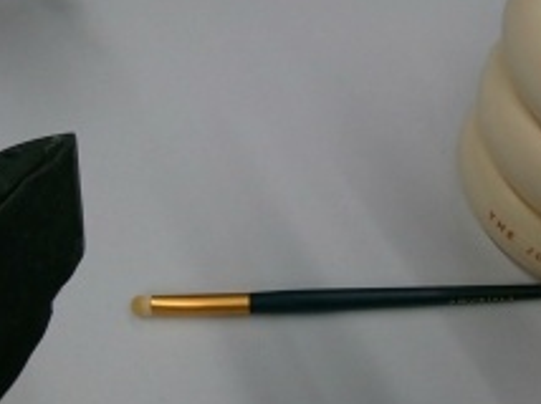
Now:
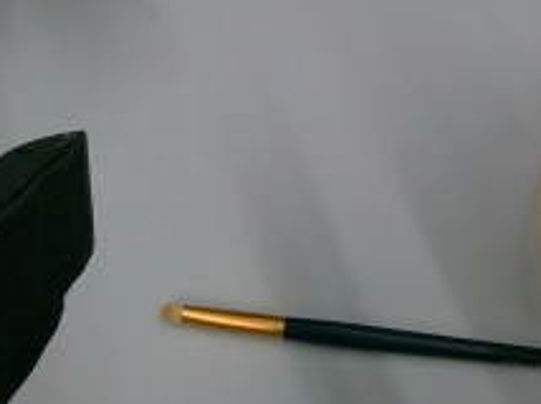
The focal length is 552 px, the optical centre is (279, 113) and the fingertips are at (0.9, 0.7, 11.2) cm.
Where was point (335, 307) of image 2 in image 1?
[292, 278]
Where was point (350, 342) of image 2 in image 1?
[313, 306]
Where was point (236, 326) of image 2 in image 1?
[204, 308]
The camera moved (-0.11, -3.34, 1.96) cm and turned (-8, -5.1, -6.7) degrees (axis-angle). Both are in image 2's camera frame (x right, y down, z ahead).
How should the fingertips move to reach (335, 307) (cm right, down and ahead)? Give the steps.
In image 1: (292, 278)
Lens distortion: small
With the camera's turn undone = (292, 278) rotated by (8, 5.1, 6.7) degrees = (326, 201)
Shift in y = 201 - 307 = -106 px
Pixels from centre = 201 - 113 = 88 px
Depth = (focal length * move down - pixels from centre * move ahead) / shift = (552 * (-3.34) - 88 * 1.96) / (-106) = (-1843.68 - 172.48) / (-106) = -2016.16 / (-106) = 19.0 cm
Right of the camera = (x - centre x) * depth / focal length = (335 - 279) * 19.0 / 552 = 1.9 cm
Down from the camera = (y - centre y) * depth / focal length = (307 - 113) * 19.0 / 552 = 6.7 cm
From the fingertips = (right, down, depth) - fingertips = (1.9, 6.7, 19.0) - (0.9, 0.7, 11.2) = (1.0, 6.0, 7.8) cm
Between the fingers? no
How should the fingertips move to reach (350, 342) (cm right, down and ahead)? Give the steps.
In image 1: (313, 306)
Lens distortion: small
With the camera's turn undone = (313, 306) rotated by (8, 5.1, 6.7) degrees = (343, 230)
Shift in y = 230 - 342 = -112 px
Pixels from centre = 230 - 113 = 117 px
Depth = (focal length * move down - pixels from centre * move ahead) / shift = (552 * (-3.34) - 117 * 1.96) / (-112) = (-1843.68 - 229.32) / (-112) = -2073 / (-112) = 18.5 cm
Right of the camera = (x - centre x) * depth / focal length = (350 - 279) * 18.5 / 552 = 2.4 cm
Down from the camera = (y - centre y) * depth / focal length = (342 - 113) * 18.5 / 552 = 7.7 cm
From the fingertips = (right, down, depth) - fingertips = (2.4, 7.7, 18.5) - (0.9, 0.7, 11.2) = (1.5, 7.0, 7.3) cm
Between the fingers? no
